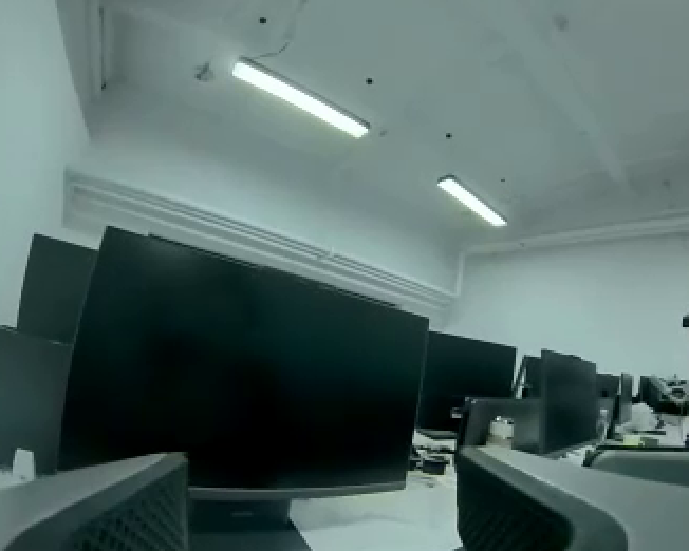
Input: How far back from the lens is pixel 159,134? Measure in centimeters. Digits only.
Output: 295
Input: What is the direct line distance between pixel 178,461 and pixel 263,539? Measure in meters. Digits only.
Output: 0.51
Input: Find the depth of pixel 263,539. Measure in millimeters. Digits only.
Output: 410
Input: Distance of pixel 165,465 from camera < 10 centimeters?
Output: yep
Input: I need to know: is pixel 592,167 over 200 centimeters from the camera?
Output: yep
